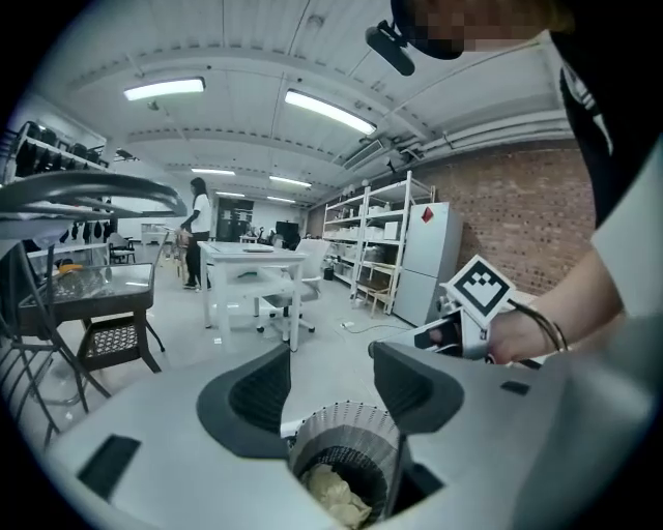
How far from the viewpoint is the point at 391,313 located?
2182 mm

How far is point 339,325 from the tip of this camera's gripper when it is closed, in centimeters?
169.6

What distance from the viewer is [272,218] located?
5322 mm

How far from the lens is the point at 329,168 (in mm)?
3831

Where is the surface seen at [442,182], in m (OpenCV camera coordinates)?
(1.724, -1.355, 2.004)

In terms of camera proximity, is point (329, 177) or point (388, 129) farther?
point (329, 177)

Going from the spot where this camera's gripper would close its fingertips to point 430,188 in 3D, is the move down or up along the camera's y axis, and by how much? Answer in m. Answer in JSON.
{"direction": "up", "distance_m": 1.325}

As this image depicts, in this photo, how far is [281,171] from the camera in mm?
4201

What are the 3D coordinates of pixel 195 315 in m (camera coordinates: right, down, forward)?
(-1.491, 0.512, 1.305)

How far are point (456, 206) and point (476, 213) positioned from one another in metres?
0.329

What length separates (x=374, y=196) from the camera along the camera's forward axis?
107.10 inches

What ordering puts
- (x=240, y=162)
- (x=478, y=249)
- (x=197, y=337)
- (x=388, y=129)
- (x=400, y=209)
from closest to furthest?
1. (x=197, y=337)
2. (x=478, y=249)
3. (x=388, y=129)
4. (x=400, y=209)
5. (x=240, y=162)

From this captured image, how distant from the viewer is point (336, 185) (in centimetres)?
506.3

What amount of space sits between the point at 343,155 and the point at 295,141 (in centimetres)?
112.0

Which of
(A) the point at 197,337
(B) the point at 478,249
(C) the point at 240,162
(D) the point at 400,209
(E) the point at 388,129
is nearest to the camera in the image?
(A) the point at 197,337

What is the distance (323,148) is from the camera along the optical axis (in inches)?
115.82

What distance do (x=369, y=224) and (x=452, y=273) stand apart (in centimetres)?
169.7

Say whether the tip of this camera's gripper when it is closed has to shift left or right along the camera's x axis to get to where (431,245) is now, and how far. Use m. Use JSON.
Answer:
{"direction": "right", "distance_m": 1.126}

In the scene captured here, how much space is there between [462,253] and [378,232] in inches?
51.89

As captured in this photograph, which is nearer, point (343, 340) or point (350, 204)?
point (343, 340)

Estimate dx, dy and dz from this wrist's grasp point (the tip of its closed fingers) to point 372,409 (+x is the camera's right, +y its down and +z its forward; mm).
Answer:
(115, 406, 283)

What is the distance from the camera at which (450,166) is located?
1.850m

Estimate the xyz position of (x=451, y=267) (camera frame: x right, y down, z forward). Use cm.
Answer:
(150.1, -0.1, 173.4)

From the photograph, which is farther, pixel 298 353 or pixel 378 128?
pixel 378 128

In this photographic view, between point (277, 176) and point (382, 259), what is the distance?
3704 millimetres

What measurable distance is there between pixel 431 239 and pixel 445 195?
104.4 cm

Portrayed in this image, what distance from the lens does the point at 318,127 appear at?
7.362ft
